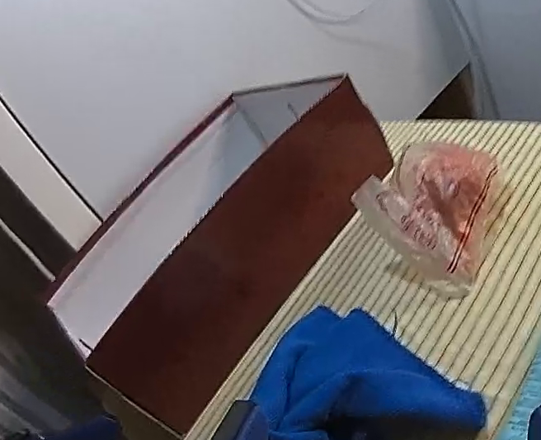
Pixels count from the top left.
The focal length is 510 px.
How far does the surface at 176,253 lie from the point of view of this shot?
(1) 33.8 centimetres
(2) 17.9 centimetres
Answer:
(1)
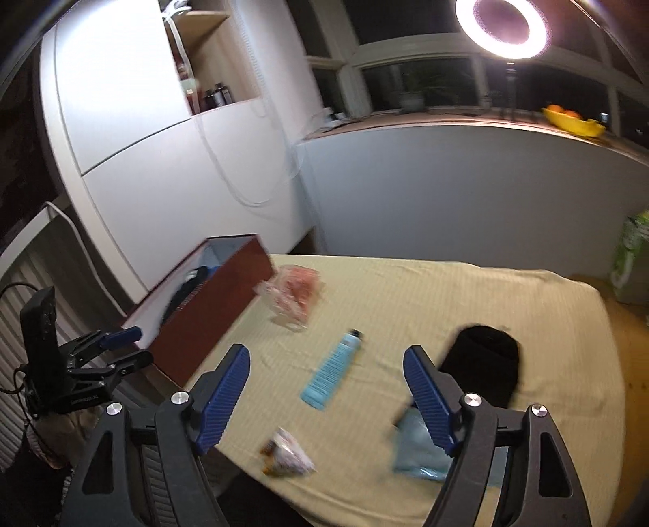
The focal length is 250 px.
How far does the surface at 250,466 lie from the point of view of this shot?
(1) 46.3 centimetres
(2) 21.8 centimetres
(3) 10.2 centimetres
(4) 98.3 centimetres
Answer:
(2)
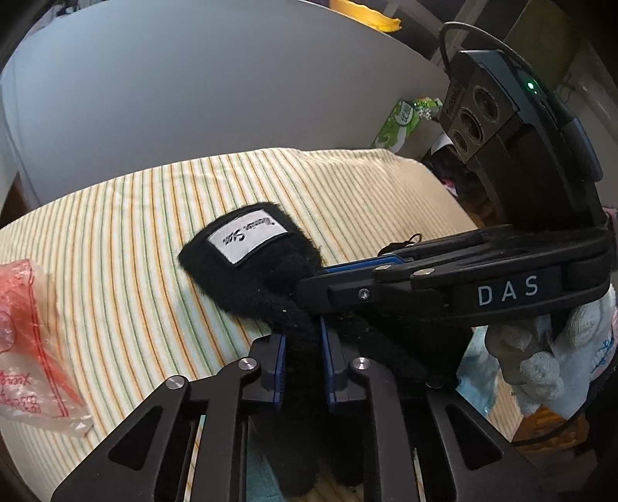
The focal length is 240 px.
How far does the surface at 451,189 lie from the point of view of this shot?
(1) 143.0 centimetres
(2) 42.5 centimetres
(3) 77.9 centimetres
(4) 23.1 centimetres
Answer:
(3)
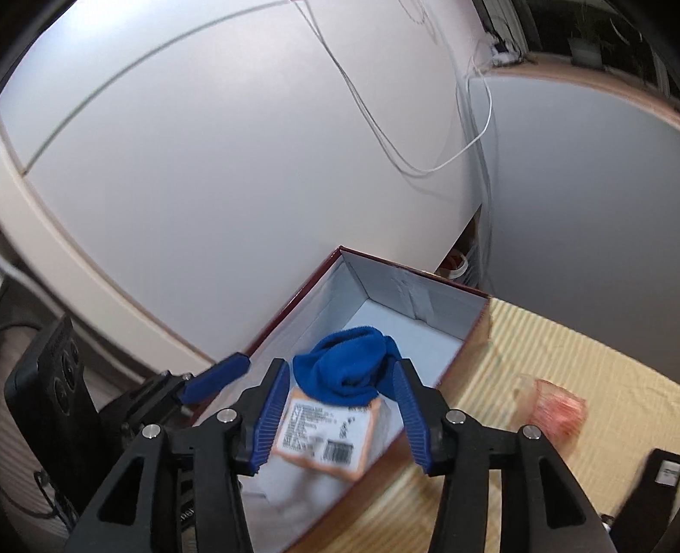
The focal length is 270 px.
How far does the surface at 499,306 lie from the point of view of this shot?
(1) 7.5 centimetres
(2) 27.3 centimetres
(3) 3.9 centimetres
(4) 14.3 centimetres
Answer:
(2)
